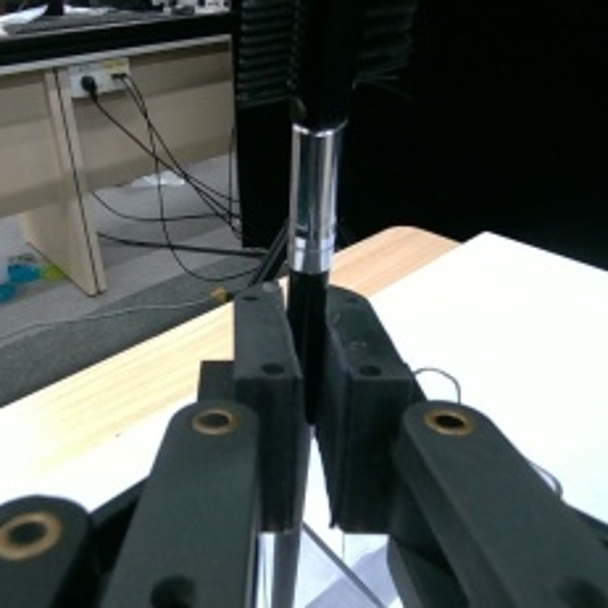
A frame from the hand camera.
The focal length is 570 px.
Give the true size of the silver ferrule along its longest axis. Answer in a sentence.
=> It measures roughly 2.2 cm.
